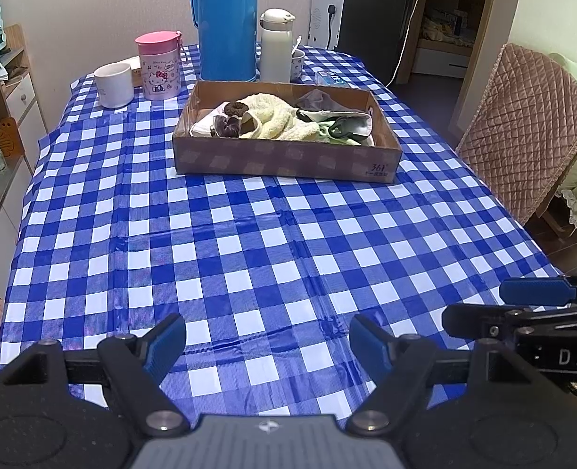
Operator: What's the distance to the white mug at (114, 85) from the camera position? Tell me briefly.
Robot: Measured from the camera, the white mug at (114, 85) is 24in away.
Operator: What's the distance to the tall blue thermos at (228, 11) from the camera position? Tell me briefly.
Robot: Measured from the camera, the tall blue thermos at (228, 11) is 23in away.
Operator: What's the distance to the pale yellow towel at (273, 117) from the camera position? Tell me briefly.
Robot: Measured from the camera, the pale yellow towel at (273, 117) is 21in away.
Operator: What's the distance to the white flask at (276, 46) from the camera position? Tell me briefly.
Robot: Measured from the camera, the white flask at (276, 46) is 26in away.
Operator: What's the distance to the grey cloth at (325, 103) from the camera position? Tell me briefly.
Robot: Measured from the camera, the grey cloth at (325, 103) is 24in away.
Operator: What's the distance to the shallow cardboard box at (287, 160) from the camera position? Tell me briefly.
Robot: Measured from the camera, the shallow cardboard box at (287, 160) is 20in away.
